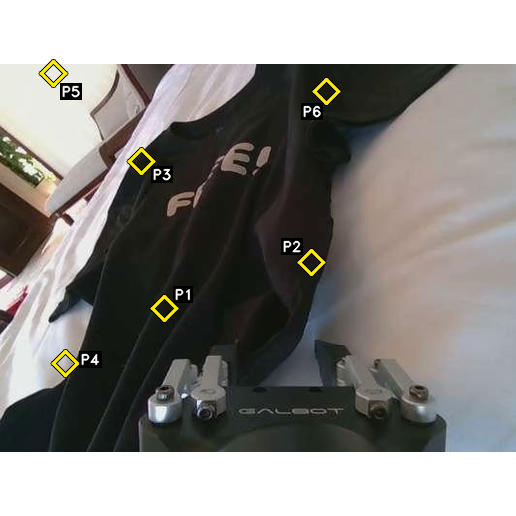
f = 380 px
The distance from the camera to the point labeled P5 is 3421 mm.
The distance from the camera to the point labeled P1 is 299 mm.
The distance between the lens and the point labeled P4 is 395 mm.
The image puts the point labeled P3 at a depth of 612 mm.
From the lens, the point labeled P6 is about 410 mm away.
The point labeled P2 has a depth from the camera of 228 mm.
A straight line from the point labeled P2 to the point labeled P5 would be 4052 mm long.
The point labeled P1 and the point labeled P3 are 385 mm apart.
